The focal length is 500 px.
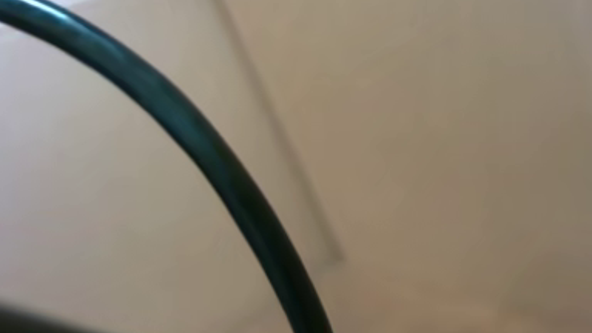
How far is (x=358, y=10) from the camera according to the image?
0.608 metres

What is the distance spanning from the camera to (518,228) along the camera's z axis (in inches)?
21.06

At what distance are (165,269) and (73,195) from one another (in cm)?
21.0

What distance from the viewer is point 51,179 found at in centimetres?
91.1

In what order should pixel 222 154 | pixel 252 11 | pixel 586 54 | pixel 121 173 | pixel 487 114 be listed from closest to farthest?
pixel 222 154
pixel 586 54
pixel 487 114
pixel 252 11
pixel 121 173

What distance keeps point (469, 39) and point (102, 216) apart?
0.724m

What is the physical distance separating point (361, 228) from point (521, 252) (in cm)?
36.3

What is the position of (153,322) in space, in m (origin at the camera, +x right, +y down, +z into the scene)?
(-0.265, 0.296, 0.968)

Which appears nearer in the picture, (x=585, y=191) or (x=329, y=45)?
(x=585, y=191)

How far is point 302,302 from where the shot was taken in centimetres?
7.4

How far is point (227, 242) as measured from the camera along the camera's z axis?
3.349 ft

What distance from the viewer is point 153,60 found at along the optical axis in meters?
0.992

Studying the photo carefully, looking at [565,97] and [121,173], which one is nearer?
[565,97]

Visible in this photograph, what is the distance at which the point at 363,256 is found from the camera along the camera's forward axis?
0.933 metres

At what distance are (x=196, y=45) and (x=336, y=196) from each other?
411mm

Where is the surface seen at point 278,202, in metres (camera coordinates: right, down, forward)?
(-0.033, 0.076, 1.053)

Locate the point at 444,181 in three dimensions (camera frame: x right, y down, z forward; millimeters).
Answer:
(188, 18, 611)

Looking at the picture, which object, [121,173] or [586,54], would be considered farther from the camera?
[121,173]

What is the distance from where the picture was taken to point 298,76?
32.59 inches

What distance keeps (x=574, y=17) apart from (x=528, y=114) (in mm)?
104

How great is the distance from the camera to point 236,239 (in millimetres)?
1029

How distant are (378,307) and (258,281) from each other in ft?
1.067

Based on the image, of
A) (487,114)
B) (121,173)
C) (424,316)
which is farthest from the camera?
(121,173)
